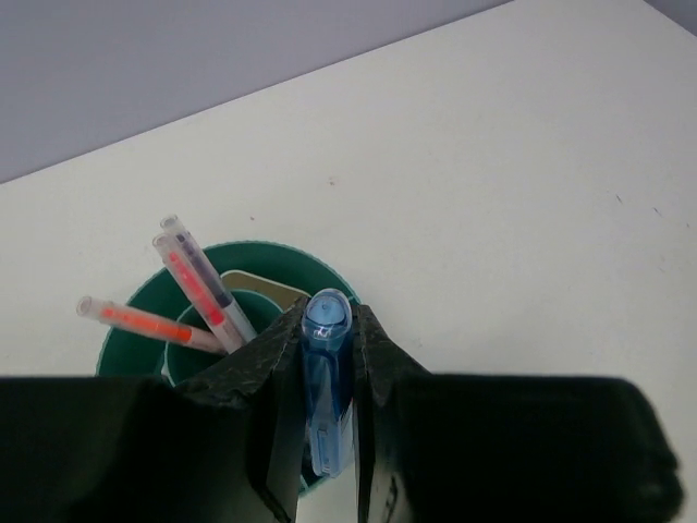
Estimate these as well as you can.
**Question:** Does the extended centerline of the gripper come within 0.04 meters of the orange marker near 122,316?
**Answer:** no

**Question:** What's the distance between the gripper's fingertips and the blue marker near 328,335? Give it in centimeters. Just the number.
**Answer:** 3.7

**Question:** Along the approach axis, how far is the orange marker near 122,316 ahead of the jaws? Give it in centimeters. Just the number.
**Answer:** 1.3

